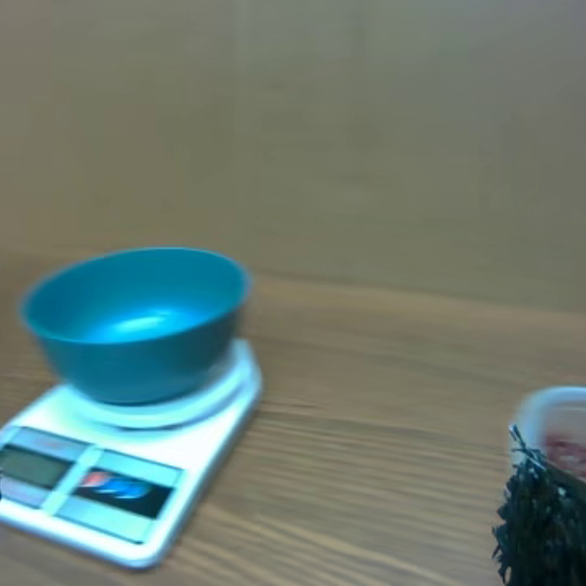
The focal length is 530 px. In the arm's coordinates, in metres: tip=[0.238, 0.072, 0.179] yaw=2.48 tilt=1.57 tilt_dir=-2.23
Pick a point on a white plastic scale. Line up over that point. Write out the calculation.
White plastic scale: pixel (106, 464)
Where the gripper would land: below the image
Gap right in the image ≈ -0.104 m
Gap up in the image ≈ 0.193 m
Image right, in the arm's axes = (cos(yaw), sin(yaw)) = (cos(2.48), sin(2.48)) = (-0.789, 0.614)
Image up, in the arm's axes = (-sin(yaw), cos(yaw)) = (-0.614, -0.789)
Move = gap right * image right + gap up * image up = -0.104 * (-0.789, 0.614) + 0.193 * (-0.614, -0.789) = (-0.036, -0.216) m
New position = tip + move = (0.238, 0.072) + (-0.036, -0.216) = (0.202, -0.144) m
Distance to move = sqrt((-0.036)^2 + (-0.216)^2) = 0.219 m
Lined up before the move (within 0.02 m)? 0.219 >= 0.02, so no
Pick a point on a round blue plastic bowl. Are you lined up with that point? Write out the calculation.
Round blue plastic bowl: pixel (132, 314)
Where the gripper would land: below the image
Gap right in the image ≈ -0.118 m
Gap up in the image ≈ 0.353 m
Image right, in the arm's axes = (cos(yaw), sin(yaw)) = (cos(2.48), sin(2.48)) = (-0.789, 0.614)
Image up, in the arm's axes = (-sin(yaw), cos(yaw)) = (-0.614, -0.789)
Move = gap right * image right + gap up * image up = -0.118 * (-0.789, 0.614) + 0.353 * (-0.614, -0.789) = (-0.124, -0.351) m
New position = tip + move = (0.238, 0.072) + (-0.124, -0.351) = (0.114, -0.279) m
Distance to move = sqrt((-0.124)^2 + (-0.351)^2) = 0.372 m
Lined up (within 0.02 m)? 0.372 >= 0.02, so no
